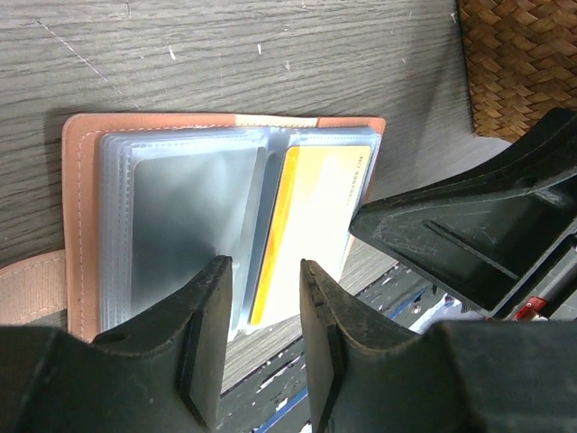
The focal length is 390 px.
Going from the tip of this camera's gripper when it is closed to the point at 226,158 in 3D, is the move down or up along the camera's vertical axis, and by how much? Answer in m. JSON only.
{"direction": "up", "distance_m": 0.039}

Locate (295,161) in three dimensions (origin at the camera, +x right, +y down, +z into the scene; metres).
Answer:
(0.003, -0.022, 0.154)

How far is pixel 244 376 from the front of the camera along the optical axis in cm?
22.1

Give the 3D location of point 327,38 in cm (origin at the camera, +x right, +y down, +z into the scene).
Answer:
(1.6, -7.2, 15.9)

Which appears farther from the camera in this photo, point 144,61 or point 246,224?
point 246,224

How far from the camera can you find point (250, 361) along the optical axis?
0.716ft

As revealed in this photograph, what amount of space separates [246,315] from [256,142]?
7.8 centimetres

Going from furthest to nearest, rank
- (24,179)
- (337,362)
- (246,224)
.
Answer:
(246,224) → (24,179) → (337,362)

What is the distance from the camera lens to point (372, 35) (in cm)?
17.9

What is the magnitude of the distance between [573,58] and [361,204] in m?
0.135

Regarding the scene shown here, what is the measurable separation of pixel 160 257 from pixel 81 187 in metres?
0.034

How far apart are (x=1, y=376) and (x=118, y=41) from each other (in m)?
0.096

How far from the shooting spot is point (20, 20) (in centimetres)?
8.6

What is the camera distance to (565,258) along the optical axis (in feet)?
0.567

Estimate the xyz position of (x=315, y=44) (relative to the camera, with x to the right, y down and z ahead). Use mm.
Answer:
(11, -68, 156)

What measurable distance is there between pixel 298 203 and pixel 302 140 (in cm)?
2.8

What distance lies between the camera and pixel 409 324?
39.7cm

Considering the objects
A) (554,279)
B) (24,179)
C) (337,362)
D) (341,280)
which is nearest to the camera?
(337,362)

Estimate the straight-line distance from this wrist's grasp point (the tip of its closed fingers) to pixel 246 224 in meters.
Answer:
0.017

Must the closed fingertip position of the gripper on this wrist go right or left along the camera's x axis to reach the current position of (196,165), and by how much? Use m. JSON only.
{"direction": "left", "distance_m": 0.020}

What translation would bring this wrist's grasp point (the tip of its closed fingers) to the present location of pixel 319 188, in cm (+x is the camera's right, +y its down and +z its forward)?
(2.3, -3.1, 2.5)

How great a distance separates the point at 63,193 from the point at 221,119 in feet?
0.183

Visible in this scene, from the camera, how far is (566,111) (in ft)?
0.643

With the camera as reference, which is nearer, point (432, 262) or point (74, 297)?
point (74, 297)

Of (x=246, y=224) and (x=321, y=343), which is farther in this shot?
(x=246, y=224)

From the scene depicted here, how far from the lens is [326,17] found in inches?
6.07

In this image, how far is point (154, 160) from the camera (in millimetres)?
113
